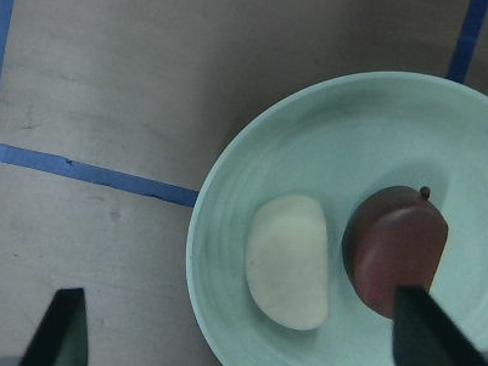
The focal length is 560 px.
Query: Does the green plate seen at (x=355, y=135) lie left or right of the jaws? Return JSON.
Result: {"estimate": "right"}
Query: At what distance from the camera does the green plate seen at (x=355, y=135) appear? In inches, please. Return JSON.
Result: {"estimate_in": 11.9}
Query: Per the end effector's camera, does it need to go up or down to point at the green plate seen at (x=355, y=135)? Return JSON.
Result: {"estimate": "up"}
